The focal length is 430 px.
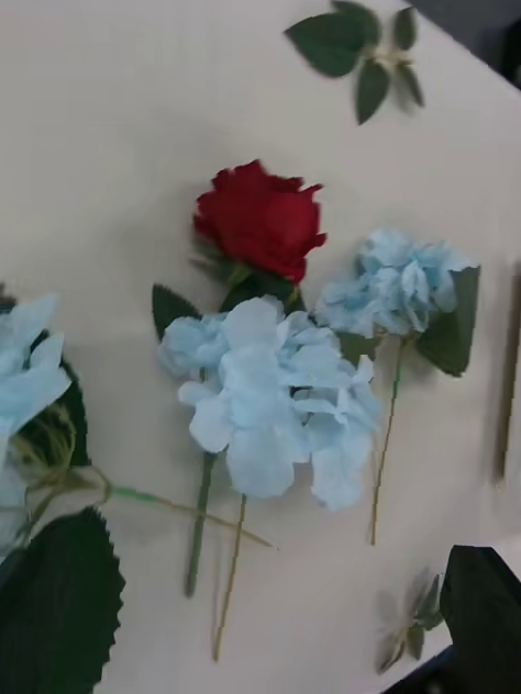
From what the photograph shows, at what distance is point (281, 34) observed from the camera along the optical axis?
0.33 meters

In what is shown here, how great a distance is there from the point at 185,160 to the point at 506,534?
673 mm

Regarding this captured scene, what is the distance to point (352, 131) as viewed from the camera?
380mm

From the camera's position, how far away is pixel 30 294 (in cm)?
24.5

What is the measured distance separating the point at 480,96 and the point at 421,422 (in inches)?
14.98

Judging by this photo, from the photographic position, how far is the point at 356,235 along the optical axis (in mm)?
395

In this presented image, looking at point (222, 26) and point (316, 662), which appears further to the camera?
point (316, 662)

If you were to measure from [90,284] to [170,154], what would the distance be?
0.340 feet

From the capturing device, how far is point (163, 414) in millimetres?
299

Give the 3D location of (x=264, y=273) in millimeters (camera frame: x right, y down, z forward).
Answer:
(2, -47, 280)

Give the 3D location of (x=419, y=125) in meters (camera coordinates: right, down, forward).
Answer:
(0.160, -0.224, 0.433)

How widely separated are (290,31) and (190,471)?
0.35 metres

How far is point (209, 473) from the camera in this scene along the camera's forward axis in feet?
1.06

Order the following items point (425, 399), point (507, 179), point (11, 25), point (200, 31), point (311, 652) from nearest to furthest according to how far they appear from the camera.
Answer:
point (11, 25)
point (200, 31)
point (311, 652)
point (425, 399)
point (507, 179)

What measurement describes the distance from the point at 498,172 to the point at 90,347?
525 mm

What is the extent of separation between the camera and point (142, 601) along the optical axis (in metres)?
0.30

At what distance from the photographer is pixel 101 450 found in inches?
10.88

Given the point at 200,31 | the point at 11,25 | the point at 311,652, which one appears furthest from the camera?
the point at 311,652

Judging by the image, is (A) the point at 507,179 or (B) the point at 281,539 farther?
(A) the point at 507,179

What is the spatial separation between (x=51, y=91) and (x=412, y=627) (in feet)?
2.05

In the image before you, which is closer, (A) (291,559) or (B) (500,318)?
(A) (291,559)

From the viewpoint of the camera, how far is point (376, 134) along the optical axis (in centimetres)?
39.8

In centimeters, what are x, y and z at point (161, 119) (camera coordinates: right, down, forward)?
(-6.5, -15.0, 28.0)
